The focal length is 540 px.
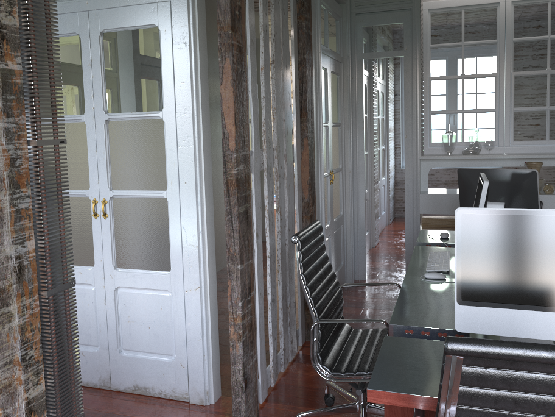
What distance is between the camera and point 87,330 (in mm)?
3231

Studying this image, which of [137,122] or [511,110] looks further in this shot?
[511,110]

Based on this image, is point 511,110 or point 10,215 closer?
point 10,215

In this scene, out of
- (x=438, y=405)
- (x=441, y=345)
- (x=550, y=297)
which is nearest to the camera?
(x=438, y=405)

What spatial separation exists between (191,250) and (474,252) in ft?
5.11

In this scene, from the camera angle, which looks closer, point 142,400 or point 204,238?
point 204,238

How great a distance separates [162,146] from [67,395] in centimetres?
162

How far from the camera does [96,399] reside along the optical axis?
10.3 ft

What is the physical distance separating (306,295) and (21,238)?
136cm

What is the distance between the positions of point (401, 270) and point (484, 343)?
4.52 m

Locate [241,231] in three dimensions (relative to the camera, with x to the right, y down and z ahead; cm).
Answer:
(-17, 11, 255)

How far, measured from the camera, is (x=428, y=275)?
2.72 m

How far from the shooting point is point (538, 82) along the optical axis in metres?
4.92

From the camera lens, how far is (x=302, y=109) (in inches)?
143

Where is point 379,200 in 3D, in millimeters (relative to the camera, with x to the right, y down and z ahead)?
(1420, -117, 7530)

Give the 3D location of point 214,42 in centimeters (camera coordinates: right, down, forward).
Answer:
(-66, -174, 559)

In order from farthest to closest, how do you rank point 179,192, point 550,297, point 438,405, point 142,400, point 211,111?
point 211,111 > point 142,400 > point 179,192 > point 550,297 > point 438,405

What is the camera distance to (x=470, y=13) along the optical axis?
5.00 m

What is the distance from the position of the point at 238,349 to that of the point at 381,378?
106 centimetres

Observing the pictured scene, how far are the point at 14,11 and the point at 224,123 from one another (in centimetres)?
121

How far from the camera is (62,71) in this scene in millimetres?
3030

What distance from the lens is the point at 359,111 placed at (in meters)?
5.11

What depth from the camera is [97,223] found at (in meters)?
3.09
